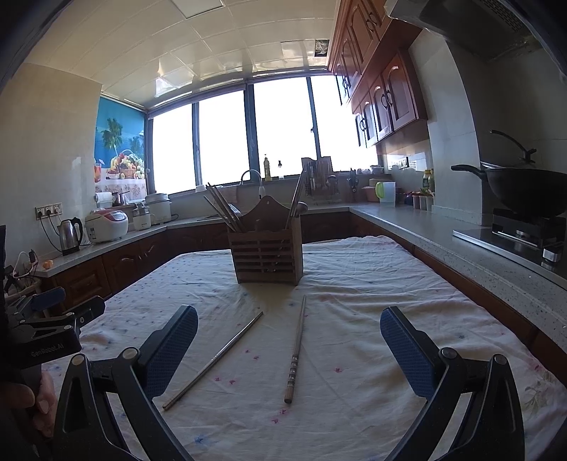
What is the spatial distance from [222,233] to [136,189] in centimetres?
139.7

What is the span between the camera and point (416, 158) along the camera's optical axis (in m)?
1.308

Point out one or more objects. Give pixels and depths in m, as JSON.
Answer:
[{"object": "wooden holder", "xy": [266, 255], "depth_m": 0.452}, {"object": "tablecloth", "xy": [354, 284], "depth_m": 0.413}]

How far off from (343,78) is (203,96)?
1552 millimetres

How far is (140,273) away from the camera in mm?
1232

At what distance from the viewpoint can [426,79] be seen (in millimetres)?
633

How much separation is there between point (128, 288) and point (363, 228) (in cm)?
107.6

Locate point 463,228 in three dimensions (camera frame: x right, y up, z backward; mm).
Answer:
(553, 46, -522)

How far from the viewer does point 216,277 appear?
0.528 meters

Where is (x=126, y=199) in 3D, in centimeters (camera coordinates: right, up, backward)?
(-162.6, 44.0, -173.1)

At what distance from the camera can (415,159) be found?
133.6cm

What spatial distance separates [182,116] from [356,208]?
2.230 metres

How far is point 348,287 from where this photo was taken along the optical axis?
0.396 m

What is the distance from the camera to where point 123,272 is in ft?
3.500

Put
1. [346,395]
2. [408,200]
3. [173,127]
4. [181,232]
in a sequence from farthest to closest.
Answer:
[173,127], [181,232], [408,200], [346,395]

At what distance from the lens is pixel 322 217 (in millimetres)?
1480

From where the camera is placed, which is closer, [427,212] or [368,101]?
[427,212]

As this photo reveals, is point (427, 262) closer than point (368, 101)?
Yes
